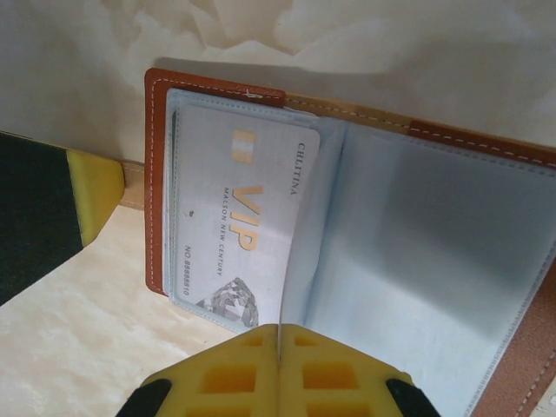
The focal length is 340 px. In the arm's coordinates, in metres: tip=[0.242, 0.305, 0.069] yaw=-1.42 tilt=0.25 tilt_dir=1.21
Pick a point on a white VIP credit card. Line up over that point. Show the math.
White VIP credit card: pixel (240, 252)
Where the gripper would land: (305, 263)
Offset right in the image ≈ -0.027 m
Offset up in the image ≈ 0.002 m
Image right, in the arm's axes = (cos(yaw), sin(yaw)) = (cos(-1.42), sin(-1.42)) = (0.150, -0.989)
Image up, in the arm's axes = (-sin(yaw), cos(yaw)) = (0.989, 0.150)
Move = offset right × image right + offset up × image up = -0.027 × (0.150, -0.989) + 0.002 × (0.989, 0.150) = (-0.002, 0.027) m
Target = tip + move = (0.242, 0.305) + (-0.002, 0.027) = (0.240, 0.332) m
Distance to move = √((-0.002)² + 0.027²) = 0.027 m
Lined up to begin with (within 0.02 m)? 0.027 ≥ 0.02, so no
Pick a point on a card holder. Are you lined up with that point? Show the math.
Card holder: pixel (408, 243)
Where the gripper would land: (305, 263)
Offset right in the image ≈ 0.038 m
Offset up in the image ≈ 0.013 m
Image right, in the arm's axes = (cos(yaw), sin(yaw)) = (cos(-1.42), sin(-1.42)) = (0.150, -0.989)
Image up, in the arm's axes = (-sin(yaw), cos(yaw)) = (0.989, 0.150)
Move = offset right × image right + offset up × image up = 0.038 × (0.150, -0.989) + 0.013 × (0.989, 0.150) = (0.019, -0.036) m
Target = tip + move = (0.242, 0.305) + (0.019, -0.036) = (0.261, 0.269) m
Distance to move = √(0.019² + (-0.036)²) = 0.041 m
Lined up (within 0.02 m)? 0.041 ≥ 0.02, so no
